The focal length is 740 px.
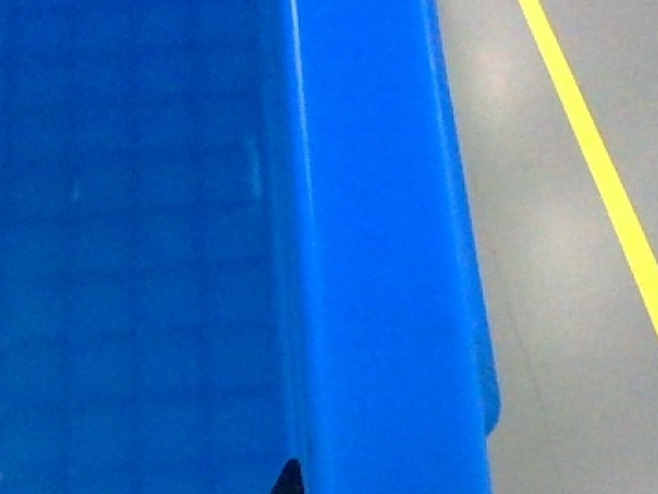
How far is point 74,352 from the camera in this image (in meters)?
0.228

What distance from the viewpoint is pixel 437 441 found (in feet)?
0.217

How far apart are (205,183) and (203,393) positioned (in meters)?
0.072

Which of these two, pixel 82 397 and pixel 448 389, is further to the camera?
pixel 82 397

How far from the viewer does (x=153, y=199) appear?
24.9cm

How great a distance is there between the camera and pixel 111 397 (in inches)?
8.80

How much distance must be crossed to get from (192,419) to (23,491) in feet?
0.177

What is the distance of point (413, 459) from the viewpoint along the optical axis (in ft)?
0.216

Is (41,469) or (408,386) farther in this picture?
(41,469)

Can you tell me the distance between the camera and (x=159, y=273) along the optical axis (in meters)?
0.239

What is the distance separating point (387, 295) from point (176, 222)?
0.186m

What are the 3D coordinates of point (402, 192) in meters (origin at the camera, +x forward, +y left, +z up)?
(0.073, -0.007, 0.005)

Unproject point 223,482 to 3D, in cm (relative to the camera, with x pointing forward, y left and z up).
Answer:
(21.5, 3.1, -7.0)

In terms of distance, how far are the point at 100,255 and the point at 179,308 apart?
33 mm

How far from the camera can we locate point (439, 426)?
6.7 cm

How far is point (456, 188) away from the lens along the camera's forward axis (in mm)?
74

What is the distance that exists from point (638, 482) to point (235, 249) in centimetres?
115.8

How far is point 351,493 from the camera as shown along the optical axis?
65mm

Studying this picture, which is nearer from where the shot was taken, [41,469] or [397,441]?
[397,441]

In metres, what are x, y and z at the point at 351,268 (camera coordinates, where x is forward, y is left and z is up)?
(0.071, -0.002, -0.002)
